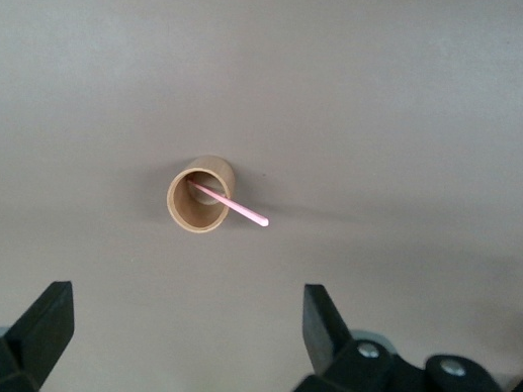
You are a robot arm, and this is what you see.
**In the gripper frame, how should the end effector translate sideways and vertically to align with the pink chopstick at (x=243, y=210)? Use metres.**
right 0.042 metres, down 0.041 metres

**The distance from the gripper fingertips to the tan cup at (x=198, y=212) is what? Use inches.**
approximately 15.2 inches

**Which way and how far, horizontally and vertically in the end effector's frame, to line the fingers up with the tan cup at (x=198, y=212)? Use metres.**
left 0.012 metres, down 0.071 metres

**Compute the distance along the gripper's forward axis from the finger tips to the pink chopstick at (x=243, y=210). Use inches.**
approximately 11.0 inches

